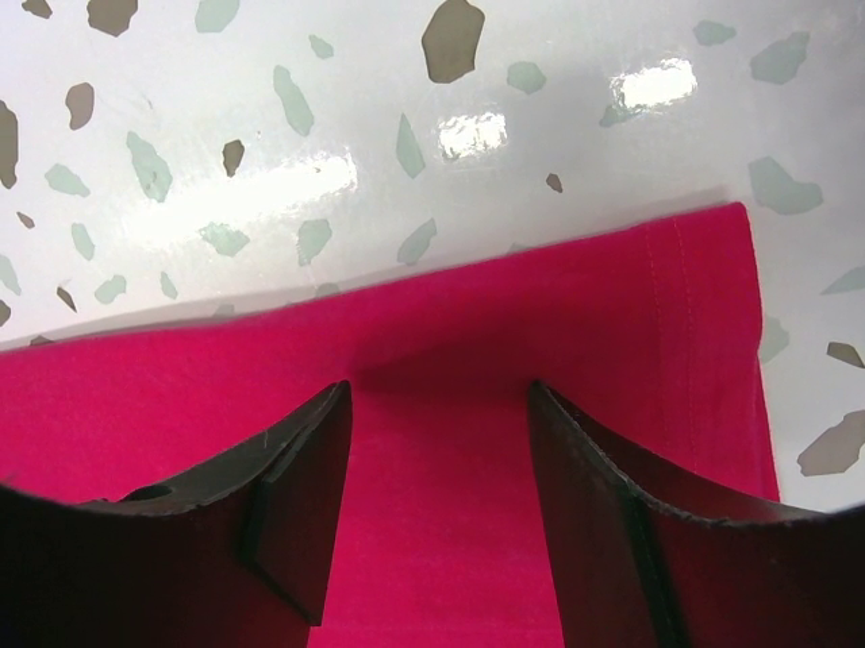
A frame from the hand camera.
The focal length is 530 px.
Looking down the gripper's axis, how far ahead of the tips is the red cloth at (638, 320) (m)? No need to be exact.
About 0.01 m, forward only.
How far must I translate sideways so my jaws align with the red cloth at (638, 320) (m)? No need to be exact.
I'd say 0.05 m to the right.
